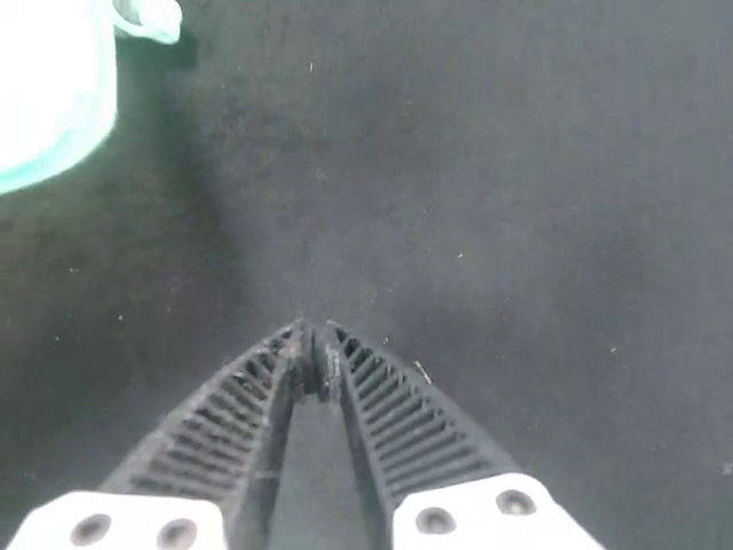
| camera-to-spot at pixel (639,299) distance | 18.8 centimetres. |
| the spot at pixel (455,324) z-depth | 17.9 centimetres. |
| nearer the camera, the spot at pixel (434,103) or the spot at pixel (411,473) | The spot at pixel (411,473). |
